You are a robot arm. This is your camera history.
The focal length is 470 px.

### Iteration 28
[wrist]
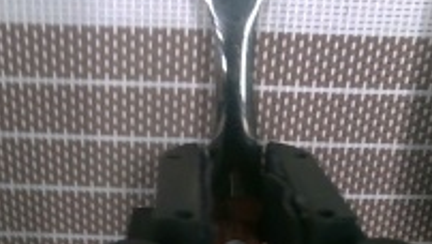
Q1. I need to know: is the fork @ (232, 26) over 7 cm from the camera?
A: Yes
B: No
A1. A


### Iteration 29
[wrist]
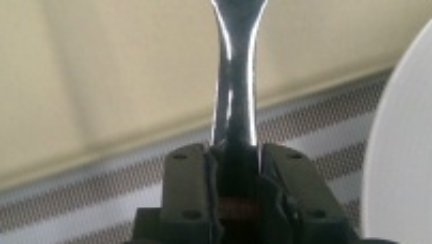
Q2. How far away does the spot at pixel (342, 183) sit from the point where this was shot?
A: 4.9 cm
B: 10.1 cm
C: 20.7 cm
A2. C


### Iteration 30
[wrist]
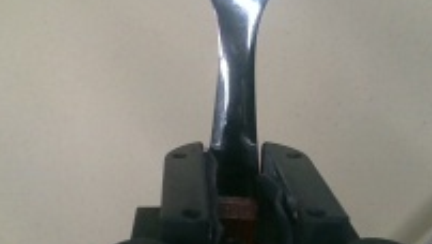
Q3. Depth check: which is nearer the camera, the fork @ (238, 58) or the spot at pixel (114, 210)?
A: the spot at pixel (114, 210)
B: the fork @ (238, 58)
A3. B

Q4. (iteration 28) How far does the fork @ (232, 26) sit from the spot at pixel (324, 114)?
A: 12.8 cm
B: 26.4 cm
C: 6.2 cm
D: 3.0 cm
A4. D

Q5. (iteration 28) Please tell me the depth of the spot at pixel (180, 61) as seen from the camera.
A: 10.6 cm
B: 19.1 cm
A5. A

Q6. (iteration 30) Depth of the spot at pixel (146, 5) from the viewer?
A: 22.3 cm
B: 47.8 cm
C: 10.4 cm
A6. A

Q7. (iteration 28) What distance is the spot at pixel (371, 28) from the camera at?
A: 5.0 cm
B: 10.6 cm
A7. B

